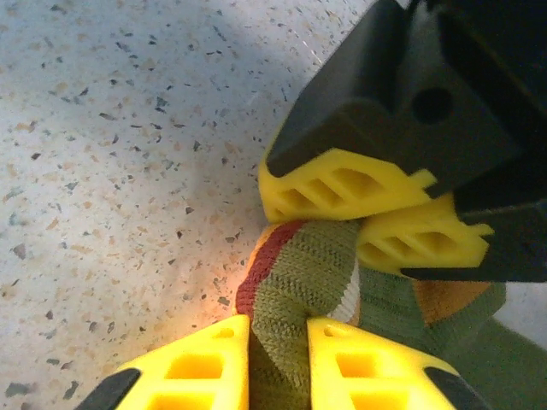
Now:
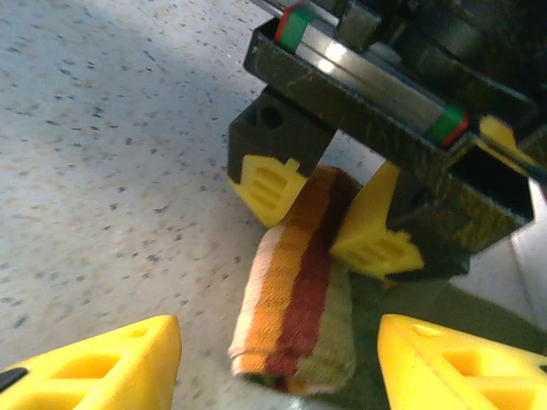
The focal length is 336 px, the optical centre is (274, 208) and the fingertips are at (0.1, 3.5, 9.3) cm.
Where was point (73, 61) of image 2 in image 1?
[131, 32]
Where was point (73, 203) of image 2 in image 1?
[133, 228]
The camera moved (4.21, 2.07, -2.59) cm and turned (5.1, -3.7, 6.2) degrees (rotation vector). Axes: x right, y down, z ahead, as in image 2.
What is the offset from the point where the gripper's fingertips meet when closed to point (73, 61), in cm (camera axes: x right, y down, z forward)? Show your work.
Same point in image 1: (131, 32)
Lens distortion: small
With the camera's turn undone = (131, 32) rotated by (-5.1, 3.7, -6.2) degrees = (146, 86)
Disparity in x = 146 - 73 = 73 px
Pixels from centre = 146 - 274 = -128 px
Depth = (focal length × move right - pixels from centre × move ahead) / disparity = (336 × 4.21 - (-128) × (-2.59)) / 73 = (1414.56 - 331.52) / 73 = 1083.04 / 73 = 14.8 cm
Right of the camera ≈ -9.0 cm
Down from the camera ≈ -6.6 cm
From the fingertips = (right, down, depth) - fingertips = (-9.0, -6.6, 14.8) - (0.1, 3.5, 9.3) = (-9.1, -10.1, 5.5) cm
Between the fingers? no
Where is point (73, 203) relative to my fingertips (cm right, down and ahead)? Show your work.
Same point in image 1: (133, 228)
Lens distortion: small
With the camera's turn undone = (133, 228) rotated by (-5.1, 3.7, -6.2) degrees = (161, 271)
Disparity in x = 161 - 73 = 88 px
Pixels from centre = 161 - 274 = -113 px
Depth = (focal length × move right - pixels from centre × move ahead) / disparity = (336 × 4.21 - (-113) × (-2.59)) / 88 = (1414.56 - 292.67) / 88 = 1121.89 / 88 = 12.7 cm
Right of the camera = (x - centre x) × depth / focal length = (73 - 274) × 12.7 / 336 = -7.6 cm
Down from the camera = (y - centre y) × depth / focal length = (203 - 208) × 12.7 / 336 = -0.2 cm
From the fingertips = (right, down, depth) - fingertips = (-7.6, -0.2, 12.7) - (0.1, 3.5, 9.3) = (-7.7, -3.7, 3.4) cm
Between the fingers? no
